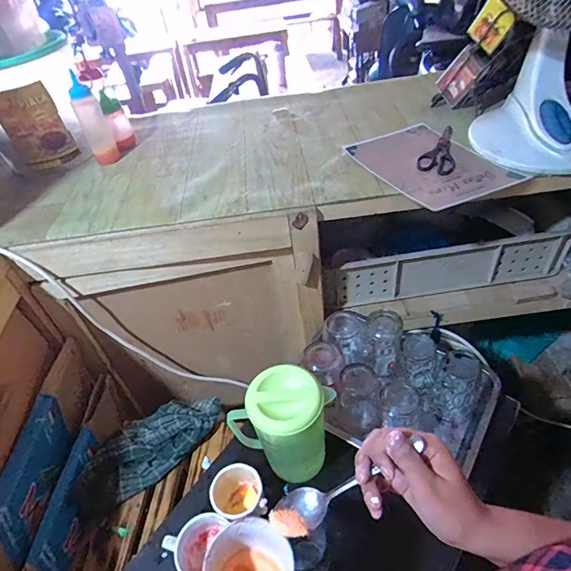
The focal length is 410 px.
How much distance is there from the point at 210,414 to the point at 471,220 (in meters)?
0.783

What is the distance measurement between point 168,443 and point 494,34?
105.4cm

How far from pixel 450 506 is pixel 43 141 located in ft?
3.316

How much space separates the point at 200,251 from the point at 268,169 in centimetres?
22.6

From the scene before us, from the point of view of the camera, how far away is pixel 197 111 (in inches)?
45.57

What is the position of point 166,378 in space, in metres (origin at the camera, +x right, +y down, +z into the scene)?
(-0.306, 0.238, 1.055)

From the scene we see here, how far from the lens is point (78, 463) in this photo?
0.810 meters

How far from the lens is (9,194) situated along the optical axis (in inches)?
36.87

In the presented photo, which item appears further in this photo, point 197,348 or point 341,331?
point 197,348

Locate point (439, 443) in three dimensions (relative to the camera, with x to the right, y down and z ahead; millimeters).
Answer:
(134, 137, 360)

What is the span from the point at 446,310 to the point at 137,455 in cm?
76.9

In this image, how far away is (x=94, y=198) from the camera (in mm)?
853

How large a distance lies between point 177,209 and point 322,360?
391 millimetres

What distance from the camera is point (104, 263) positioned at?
0.799 m

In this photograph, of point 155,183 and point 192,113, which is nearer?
point 155,183

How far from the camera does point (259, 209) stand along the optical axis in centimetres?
74.9

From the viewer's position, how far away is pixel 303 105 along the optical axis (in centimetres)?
107.4

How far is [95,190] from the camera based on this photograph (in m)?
0.878

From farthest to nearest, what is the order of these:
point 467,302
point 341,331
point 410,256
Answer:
point 467,302
point 410,256
point 341,331

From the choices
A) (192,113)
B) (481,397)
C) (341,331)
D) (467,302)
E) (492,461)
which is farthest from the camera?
(492,461)

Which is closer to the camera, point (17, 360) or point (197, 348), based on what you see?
point (17, 360)

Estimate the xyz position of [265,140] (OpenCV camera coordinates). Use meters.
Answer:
(-0.048, -0.342, 0.971)

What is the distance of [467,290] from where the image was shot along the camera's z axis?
0.994 m
